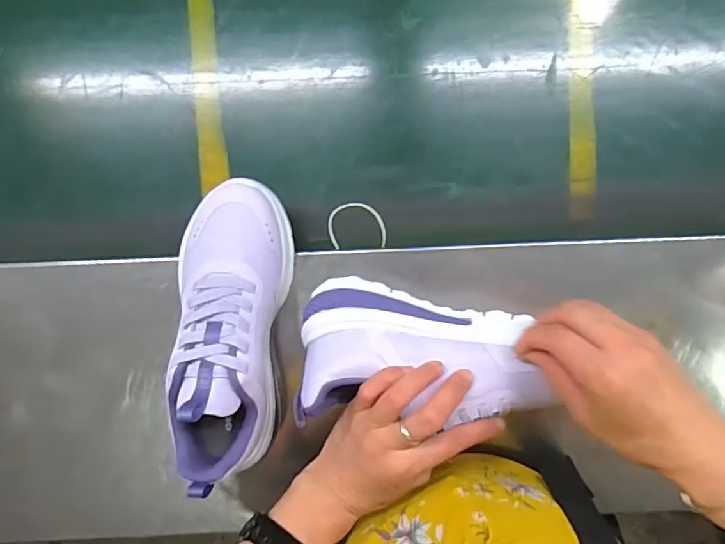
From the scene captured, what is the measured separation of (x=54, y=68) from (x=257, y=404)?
36.6 cm

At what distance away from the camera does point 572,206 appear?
0.481 metres

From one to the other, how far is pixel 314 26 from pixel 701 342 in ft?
1.589

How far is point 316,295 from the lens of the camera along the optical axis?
0.408 m

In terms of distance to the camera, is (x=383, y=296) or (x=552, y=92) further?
(x=552, y=92)

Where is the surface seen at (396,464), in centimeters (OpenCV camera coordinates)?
(2.4, 13.6, 35.8)

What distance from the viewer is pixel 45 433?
0.506 m

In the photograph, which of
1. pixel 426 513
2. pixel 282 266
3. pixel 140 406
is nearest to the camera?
pixel 426 513

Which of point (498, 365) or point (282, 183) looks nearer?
point (498, 365)

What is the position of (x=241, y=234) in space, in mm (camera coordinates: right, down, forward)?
(-95, -29, 410)

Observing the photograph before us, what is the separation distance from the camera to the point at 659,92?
47.8 centimetres

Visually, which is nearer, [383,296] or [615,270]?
[383,296]

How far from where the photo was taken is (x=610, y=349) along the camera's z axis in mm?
304

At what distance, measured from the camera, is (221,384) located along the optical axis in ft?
1.225

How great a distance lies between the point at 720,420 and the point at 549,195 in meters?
0.247

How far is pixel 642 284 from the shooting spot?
0.453 metres

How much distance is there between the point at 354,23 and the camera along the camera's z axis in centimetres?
48.0

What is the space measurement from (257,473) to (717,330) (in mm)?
489

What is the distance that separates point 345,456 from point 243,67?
357 mm

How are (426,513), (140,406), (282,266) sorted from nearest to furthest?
(426,513) < (282,266) < (140,406)

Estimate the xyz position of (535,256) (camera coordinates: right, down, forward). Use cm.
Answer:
(15.6, -1.4, 45.4)

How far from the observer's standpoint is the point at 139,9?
18.93 inches

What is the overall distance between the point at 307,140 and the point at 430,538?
13.86 inches
